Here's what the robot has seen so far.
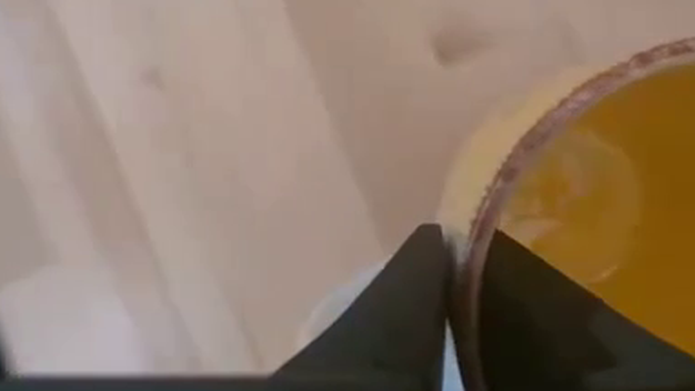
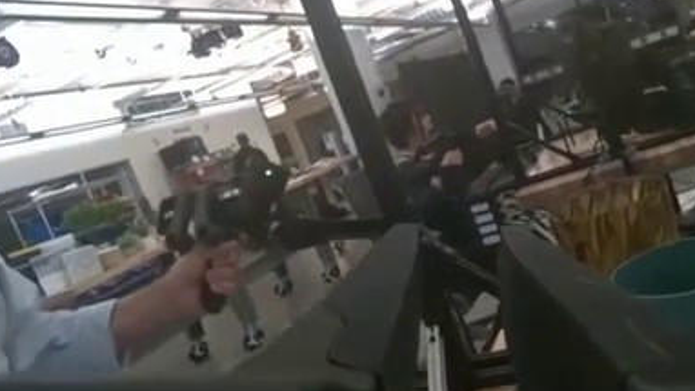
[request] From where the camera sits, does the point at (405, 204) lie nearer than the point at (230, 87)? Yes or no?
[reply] Yes.
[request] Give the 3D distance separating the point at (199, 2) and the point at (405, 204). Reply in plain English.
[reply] Straight-line distance, the point at (199, 2) to the point at (405, 204): 3.246 m.
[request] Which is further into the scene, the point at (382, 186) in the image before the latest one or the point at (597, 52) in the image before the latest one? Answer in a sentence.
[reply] Of the point at (382, 186) in the image before the latest one and the point at (597, 52) in the image before the latest one, the one with the larger depth is the point at (382, 186) in the image before the latest one.
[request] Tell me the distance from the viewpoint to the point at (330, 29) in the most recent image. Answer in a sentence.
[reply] Along the camera's viewing axis, the point at (330, 29) in the most recent image is 0.724 m out.
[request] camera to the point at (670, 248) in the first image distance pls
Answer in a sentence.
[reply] The distance between the camera and the point at (670, 248) in the first image comes out to 0.142 m.
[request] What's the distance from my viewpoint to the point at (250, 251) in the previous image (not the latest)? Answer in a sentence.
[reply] The point at (250, 251) in the previous image (not the latest) lies at roughly 0.246 m from the camera.
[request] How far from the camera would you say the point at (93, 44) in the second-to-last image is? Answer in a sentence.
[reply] Looking through the camera, the point at (93, 44) in the second-to-last image is about 0.252 m away.
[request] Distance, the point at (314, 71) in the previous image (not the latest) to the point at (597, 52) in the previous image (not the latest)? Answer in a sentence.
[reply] The distance separating the point at (314, 71) in the previous image (not the latest) and the point at (597, 52) in the previous image (not the latest) is roughly 0.105 m.
